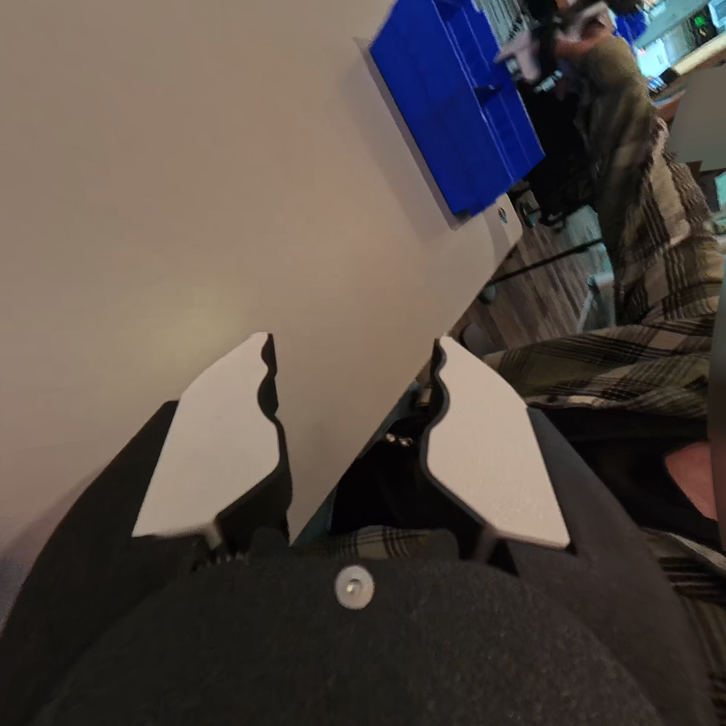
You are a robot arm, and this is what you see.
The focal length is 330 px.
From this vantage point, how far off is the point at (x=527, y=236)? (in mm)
around 2828 mm
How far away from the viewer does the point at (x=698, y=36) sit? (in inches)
around 155.5 in
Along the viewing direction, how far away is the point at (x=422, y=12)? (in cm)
around 41.9 cm
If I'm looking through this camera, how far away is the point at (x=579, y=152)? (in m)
around 1.686 m
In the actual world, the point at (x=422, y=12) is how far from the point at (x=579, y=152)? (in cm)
around 174.6 cm
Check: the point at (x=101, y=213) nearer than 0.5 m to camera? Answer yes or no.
yes
